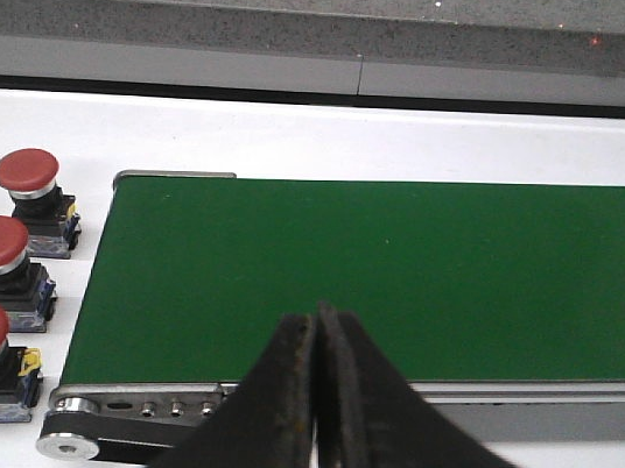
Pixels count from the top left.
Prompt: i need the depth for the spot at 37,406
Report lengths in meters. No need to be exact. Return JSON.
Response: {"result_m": 0.33}

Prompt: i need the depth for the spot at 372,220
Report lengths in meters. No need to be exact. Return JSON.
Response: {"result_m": 0.36}

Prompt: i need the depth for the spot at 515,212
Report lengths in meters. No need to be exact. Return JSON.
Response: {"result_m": 0.38}

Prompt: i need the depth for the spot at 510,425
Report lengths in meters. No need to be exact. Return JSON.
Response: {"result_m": 0.35}

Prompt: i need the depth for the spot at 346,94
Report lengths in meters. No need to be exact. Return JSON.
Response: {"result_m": 0.56}

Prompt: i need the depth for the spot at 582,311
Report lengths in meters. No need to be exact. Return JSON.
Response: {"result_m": 0.32}

